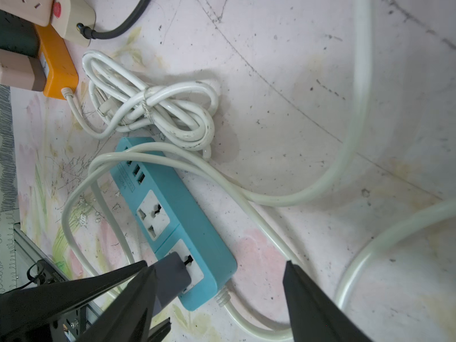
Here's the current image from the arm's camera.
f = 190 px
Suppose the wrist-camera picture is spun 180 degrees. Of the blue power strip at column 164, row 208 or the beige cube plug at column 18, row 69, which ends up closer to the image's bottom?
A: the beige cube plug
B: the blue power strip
A

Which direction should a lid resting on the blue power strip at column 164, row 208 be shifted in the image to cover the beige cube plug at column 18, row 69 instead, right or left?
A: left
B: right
A

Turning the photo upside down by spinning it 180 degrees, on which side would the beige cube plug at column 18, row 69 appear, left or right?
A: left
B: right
B

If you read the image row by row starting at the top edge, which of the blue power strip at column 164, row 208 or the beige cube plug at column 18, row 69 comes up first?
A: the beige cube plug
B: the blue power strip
A

